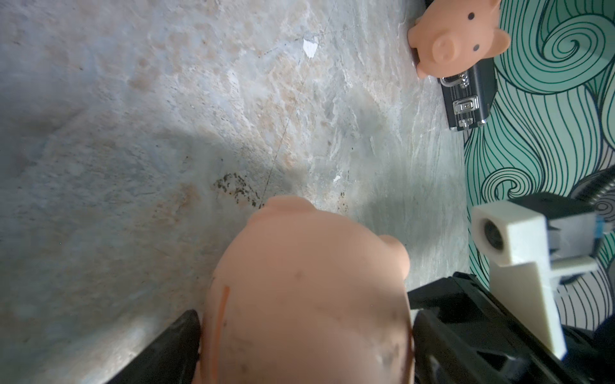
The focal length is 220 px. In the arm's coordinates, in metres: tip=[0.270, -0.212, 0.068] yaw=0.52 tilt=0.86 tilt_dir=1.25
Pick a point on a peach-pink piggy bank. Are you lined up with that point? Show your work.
Peach-pink piggy bank: at (455, 36)
Where the gripper would land if lowered vertically: (303, 317)
Gap right in the picture ≈ 0.275 m
Gap up in the picture ≈ 0.262 m
Picture right, in the arm's axes = (cos(yaw), sin(yaw)) = (cos(0.52), sin(0.52)) = (0.868, 0.497)
Picture up, in the arm's axes = (-sin(yaw), cos(yaw)) = (-0.497, 0.868)
Move = gap right · picture right + gap up · picture up = 0.275 · (0.868, 0.497) + 0.262 · (-0.497, 0.868) = (0.108, 0.364) m
Goal = tip + move = (0.270, -0.212) + (0.108, 0.364) = (0.378, 0.152) m
Length of the move = √(0.108² + 0.364²) = 0.380 m
Lined up (within 0.02 m)? 0.380 ≥ 0.02, so no
